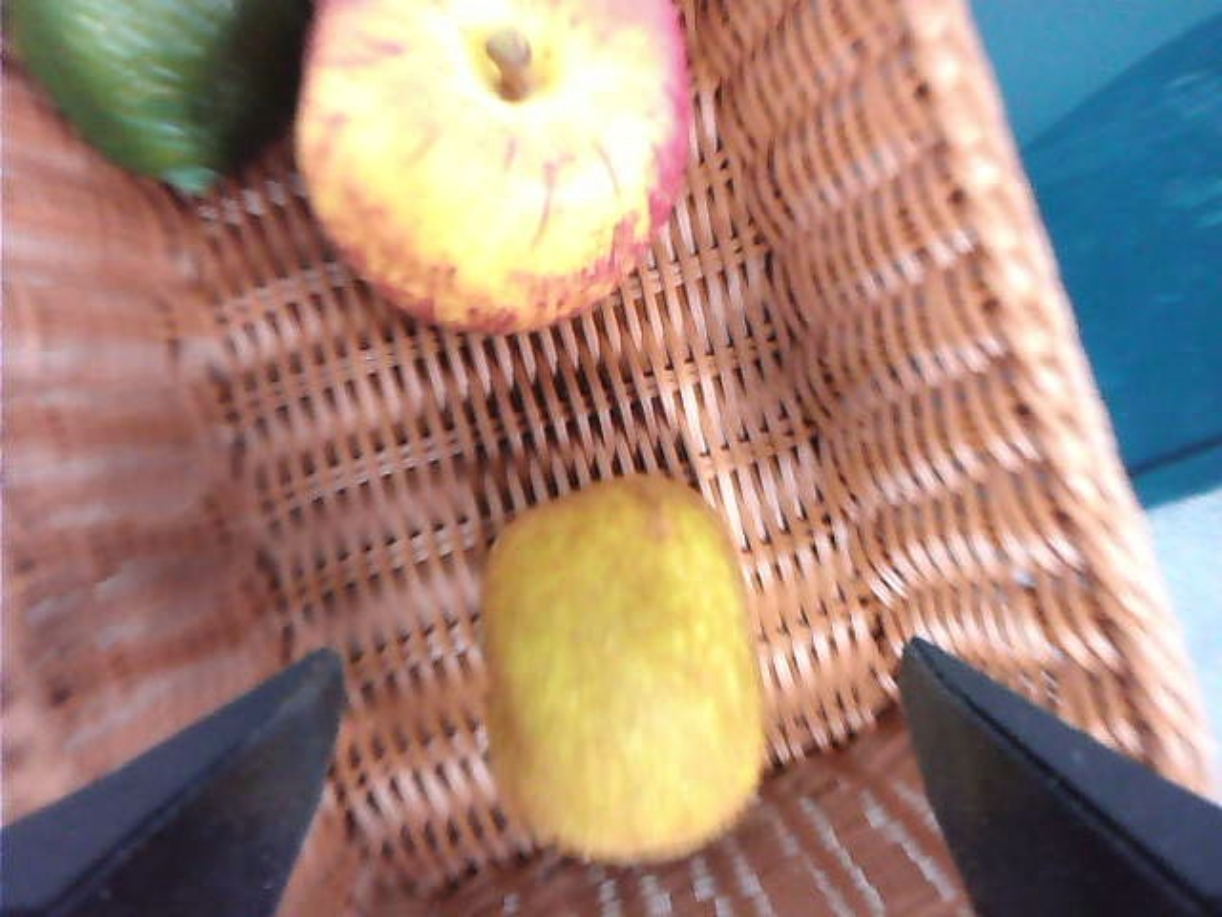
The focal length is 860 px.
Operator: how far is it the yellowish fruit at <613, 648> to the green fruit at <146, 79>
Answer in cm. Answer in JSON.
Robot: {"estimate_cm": 13.2}
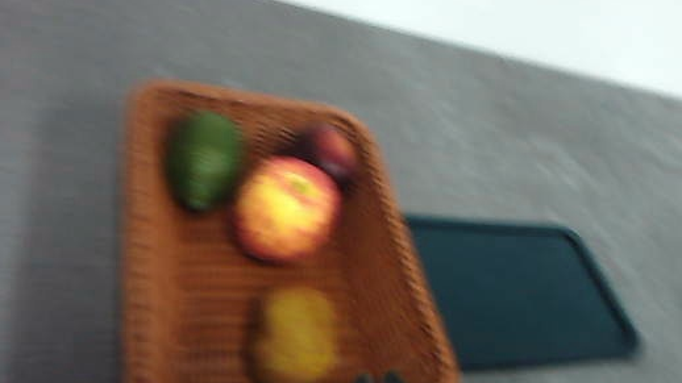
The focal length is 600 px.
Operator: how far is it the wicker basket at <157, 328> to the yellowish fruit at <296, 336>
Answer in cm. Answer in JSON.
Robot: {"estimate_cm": 7.9}
